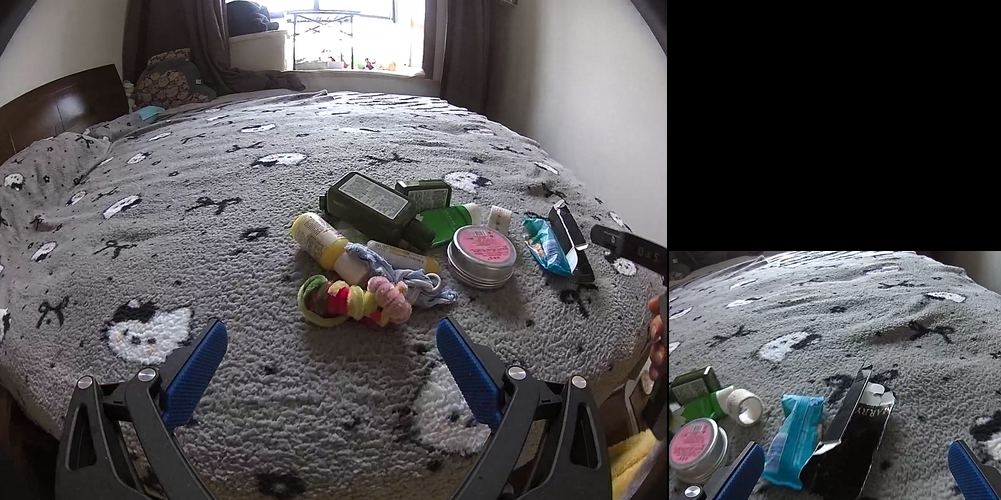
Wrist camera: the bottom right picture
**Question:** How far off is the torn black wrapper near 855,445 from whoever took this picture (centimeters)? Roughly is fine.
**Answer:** 17 centimeters.

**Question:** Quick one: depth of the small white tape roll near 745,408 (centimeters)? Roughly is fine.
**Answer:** 21 centimeters.

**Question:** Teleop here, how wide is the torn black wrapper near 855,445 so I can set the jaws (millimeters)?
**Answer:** 42 millimeters.

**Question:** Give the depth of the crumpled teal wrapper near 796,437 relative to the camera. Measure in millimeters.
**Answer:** 174 millimeters.

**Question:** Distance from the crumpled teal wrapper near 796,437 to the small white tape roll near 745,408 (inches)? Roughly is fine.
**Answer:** 3 inches.

